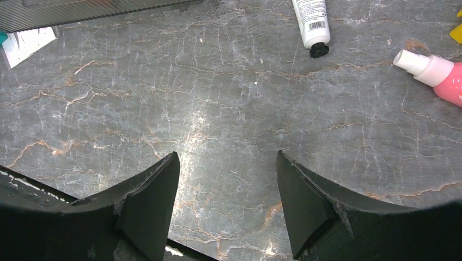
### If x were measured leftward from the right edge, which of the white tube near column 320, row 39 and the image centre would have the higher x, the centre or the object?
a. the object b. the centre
b

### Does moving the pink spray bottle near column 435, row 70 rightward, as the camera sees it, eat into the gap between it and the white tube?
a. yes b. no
b

